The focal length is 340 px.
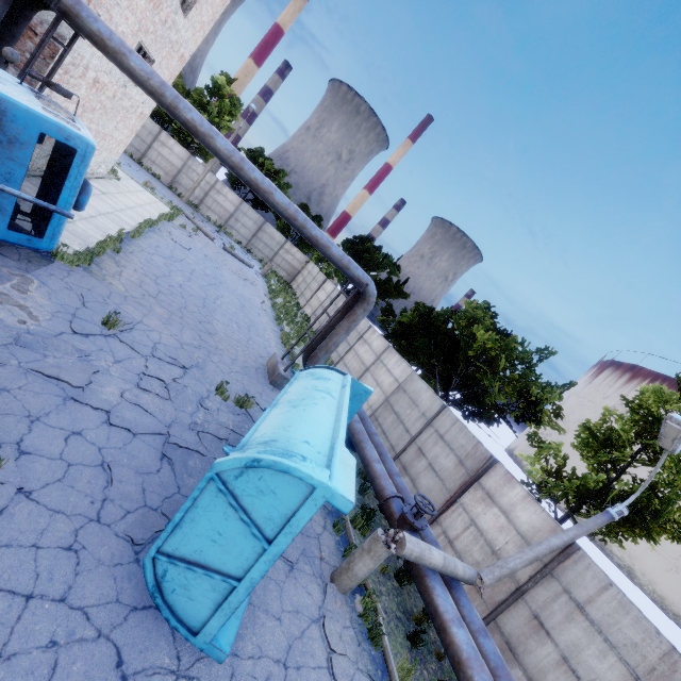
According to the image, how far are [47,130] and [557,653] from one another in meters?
15.3

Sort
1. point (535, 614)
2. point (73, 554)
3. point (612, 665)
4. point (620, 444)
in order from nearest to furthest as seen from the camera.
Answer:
point (73, 554) < point (612, 665) < point (535, 614) < point (620, 444)

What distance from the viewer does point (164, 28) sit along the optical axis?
1356 cm

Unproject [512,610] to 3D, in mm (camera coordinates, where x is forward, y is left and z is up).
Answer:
(8469, -4274, -6709)

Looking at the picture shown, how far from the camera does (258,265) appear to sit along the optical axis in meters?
33.9

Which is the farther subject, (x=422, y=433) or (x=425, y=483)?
(x=422, y=433)

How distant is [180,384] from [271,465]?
5.47m

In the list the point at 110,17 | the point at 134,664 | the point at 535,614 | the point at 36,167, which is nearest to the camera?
the point at 134,664

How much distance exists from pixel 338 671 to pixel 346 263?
10.1 meters

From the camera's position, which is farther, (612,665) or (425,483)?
(425,483)

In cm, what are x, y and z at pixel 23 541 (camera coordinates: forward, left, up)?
(395, 367, -233)

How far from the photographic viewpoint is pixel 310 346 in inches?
542

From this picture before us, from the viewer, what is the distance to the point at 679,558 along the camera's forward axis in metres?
50.6

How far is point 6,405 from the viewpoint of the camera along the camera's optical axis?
16.5 feet

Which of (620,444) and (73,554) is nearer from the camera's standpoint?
(73,554)

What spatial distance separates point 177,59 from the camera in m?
16.7

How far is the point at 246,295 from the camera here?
819 inches

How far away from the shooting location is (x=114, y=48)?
26.5 ft

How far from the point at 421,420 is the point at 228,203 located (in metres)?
30.3

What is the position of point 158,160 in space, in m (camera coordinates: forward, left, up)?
(31.25, 16.75, 16.55)

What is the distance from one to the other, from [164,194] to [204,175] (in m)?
4.96

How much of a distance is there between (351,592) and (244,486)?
16.0ft

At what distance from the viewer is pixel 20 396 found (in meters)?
5.31
